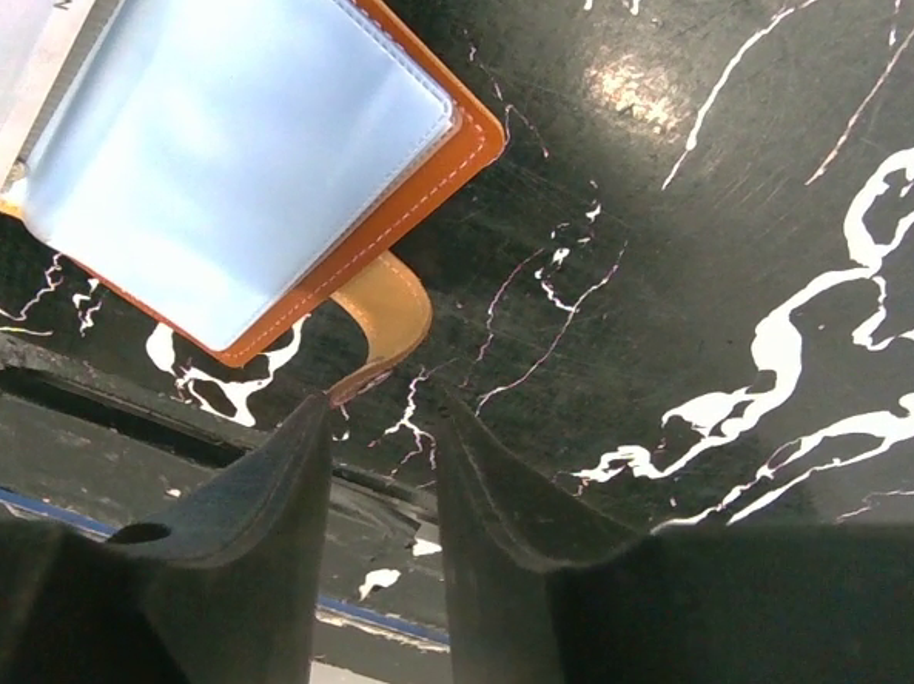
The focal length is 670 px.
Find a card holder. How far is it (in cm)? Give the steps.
Location: (264, 136)
Endpoints: (102, 37), (396, 239)
Apparent span = sqrt((396 - 102)**2 + (239 - 37)**2) = 357 px
Real span ~ 7.1 cm
Distance from the camera = focal length * real span / apparent span = 670 * 7.1 / 357 = 13.3 cm
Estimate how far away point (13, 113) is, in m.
0.128
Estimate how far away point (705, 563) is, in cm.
4.1
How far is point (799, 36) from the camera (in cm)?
12.4
